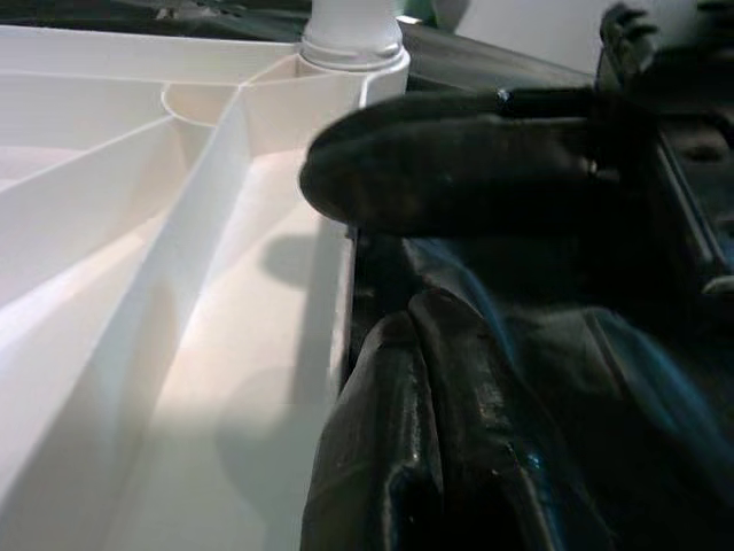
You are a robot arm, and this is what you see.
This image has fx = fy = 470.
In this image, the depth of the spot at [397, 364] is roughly 2.7 in.
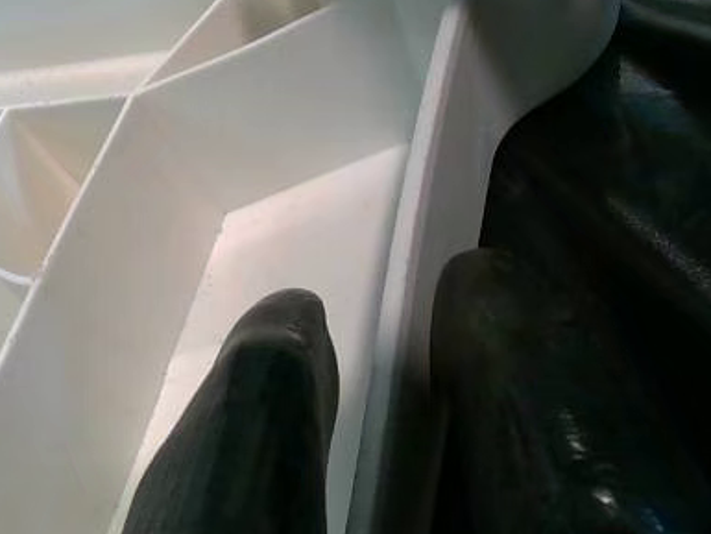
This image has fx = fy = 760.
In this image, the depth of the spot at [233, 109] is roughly 6.0 in.
